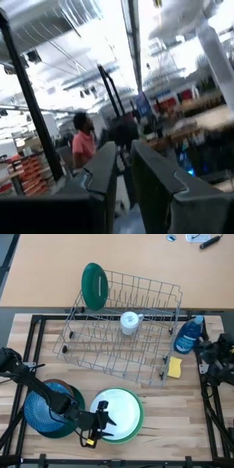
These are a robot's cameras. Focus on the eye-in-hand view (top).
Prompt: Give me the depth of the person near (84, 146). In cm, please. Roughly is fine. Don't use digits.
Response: two hundred eighteen centimetres

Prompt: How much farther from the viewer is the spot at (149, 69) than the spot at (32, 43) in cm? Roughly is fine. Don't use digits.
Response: two hundred thirteen centimetres

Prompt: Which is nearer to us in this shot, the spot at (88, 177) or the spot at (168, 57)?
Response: the spot at (88, 177)

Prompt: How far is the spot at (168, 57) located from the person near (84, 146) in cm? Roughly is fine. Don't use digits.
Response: three hundred thirty-two centimetres

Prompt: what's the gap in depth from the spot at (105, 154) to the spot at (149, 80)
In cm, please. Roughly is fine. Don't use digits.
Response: four hundred seventy-two centimetres

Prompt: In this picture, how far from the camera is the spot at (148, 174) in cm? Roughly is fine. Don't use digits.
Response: eight centimetres

